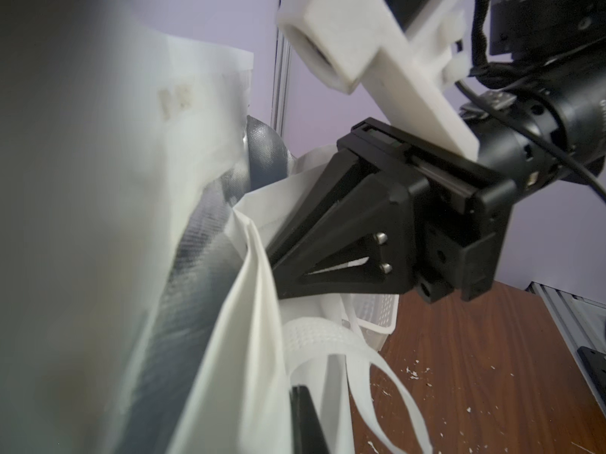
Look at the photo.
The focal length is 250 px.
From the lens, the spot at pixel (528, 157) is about 5.1 in away.
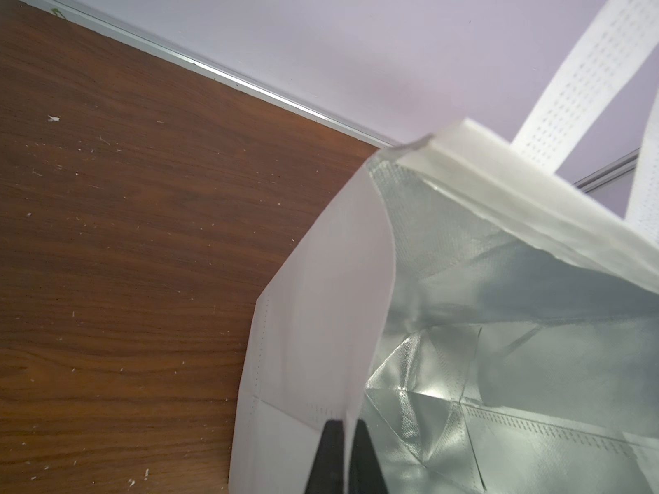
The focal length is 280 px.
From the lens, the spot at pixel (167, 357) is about 10.6 in away.
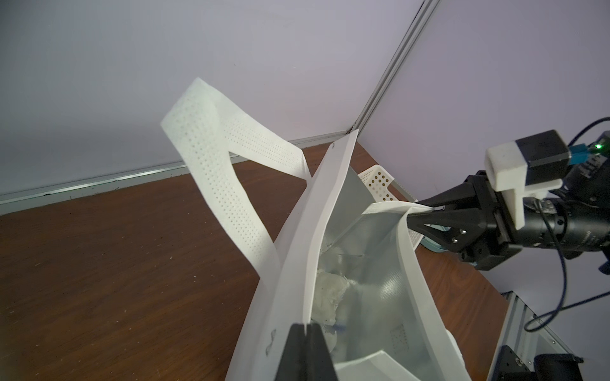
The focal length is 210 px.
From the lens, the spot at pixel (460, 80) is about 22.0 in away.
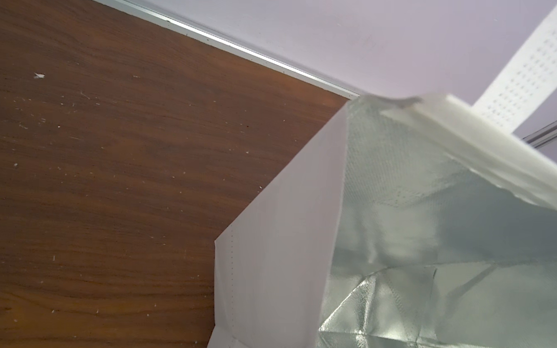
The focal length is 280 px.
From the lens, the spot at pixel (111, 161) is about 13.1 in away.
